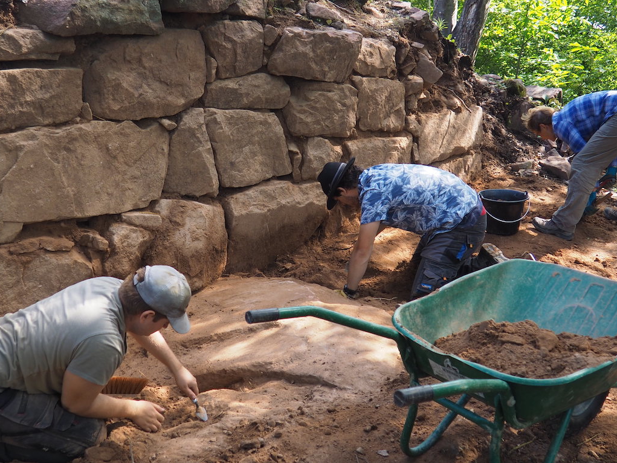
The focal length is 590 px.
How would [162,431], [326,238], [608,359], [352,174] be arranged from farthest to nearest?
[326,238]
[352,174]
[162,431]
[608,359]

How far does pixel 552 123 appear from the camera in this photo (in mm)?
5672

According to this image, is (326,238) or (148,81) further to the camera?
(326,238)

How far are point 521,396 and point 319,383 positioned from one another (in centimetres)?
123

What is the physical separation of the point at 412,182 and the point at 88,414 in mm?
2602

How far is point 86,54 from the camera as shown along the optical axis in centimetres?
349

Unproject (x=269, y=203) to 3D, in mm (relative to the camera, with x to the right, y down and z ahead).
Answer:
(-307, -218, 4627)

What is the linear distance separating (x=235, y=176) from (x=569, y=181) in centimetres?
315

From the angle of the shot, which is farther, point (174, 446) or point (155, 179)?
point (155, 179)

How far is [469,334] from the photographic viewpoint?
2.73 metres

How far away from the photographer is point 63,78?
11.0 feet

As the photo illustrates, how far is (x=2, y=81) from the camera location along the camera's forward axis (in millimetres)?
3135

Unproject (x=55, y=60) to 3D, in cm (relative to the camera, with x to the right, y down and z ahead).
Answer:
(-151, -102, 336)

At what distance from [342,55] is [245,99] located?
101cm

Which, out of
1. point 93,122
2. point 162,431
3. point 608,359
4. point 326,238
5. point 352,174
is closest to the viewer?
point 608,359

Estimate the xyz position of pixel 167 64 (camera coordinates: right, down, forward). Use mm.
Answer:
(-938, -1109, 3809)

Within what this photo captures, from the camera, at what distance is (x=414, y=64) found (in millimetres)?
5815

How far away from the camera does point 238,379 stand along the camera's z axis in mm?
3298

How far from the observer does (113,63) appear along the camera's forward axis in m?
3.56

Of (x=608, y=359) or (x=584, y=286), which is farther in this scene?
(x=584, y=286)

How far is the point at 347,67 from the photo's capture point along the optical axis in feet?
16.2

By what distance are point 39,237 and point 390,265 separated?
9.13 ft

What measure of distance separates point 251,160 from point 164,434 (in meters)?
2.25
